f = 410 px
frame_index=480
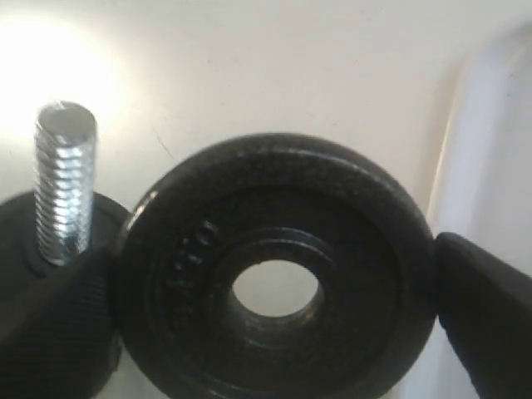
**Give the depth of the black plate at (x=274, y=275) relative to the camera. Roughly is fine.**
~26 centimeters

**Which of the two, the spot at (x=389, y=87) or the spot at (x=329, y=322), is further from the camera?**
the spot at (x=389, y=87)

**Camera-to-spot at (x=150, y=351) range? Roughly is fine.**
~10 centimeters

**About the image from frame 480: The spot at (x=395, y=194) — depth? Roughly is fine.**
~10 centimeters

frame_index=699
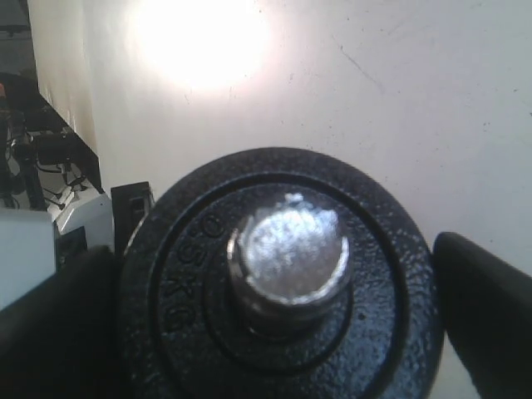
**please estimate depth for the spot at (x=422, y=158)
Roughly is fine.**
~22 centimeters

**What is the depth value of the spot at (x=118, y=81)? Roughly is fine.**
~73 centimeters

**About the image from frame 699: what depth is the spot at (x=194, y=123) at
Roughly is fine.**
~47 centimeters

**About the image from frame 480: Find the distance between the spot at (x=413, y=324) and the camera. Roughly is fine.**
~10 centimeters

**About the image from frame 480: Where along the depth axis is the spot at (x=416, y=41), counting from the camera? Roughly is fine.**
~23 centimeters

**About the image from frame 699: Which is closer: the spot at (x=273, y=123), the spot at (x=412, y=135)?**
the spot at (x=412, y=135)

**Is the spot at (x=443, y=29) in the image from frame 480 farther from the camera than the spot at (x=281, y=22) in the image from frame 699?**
no

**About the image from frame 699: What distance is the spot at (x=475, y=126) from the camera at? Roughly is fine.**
~19 centimeters

